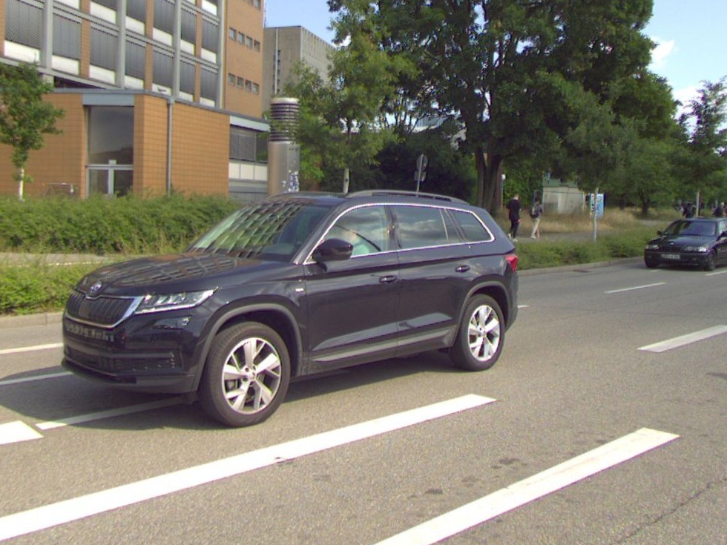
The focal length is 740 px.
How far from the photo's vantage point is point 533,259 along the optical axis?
64.0 feet

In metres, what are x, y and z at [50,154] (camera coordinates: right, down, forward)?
(-11.57, -4.16, 26.13)

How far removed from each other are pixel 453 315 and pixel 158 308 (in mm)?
2795

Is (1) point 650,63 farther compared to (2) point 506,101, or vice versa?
(1) point 650,63

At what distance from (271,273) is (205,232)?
155 centimetres

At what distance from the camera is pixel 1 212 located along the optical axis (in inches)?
722

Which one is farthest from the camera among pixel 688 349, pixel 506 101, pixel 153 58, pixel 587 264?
pixel 153 58

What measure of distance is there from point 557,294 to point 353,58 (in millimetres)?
5670

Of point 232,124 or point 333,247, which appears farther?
point 232,124

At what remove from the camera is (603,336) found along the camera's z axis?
916 cm

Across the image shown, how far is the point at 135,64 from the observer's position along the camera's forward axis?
4548 cm

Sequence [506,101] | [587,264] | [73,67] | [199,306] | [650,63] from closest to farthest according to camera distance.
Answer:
[199,306] → [587,264] → [506,101] → [650,63] → [73,67]

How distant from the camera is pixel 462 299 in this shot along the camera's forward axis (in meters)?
6.76

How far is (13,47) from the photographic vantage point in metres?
35.2

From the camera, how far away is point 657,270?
19.6m

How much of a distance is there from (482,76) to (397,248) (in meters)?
27.3

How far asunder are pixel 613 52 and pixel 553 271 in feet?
60.7

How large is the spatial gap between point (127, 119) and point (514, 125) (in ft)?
55.0

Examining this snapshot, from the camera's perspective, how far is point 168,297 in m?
5.00

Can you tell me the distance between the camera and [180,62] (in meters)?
50.9

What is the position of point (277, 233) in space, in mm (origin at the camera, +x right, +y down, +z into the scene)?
(-860, -380, 7291)

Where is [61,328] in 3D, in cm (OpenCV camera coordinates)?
(-222, 39, 529)

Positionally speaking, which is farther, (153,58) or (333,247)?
(153,58)
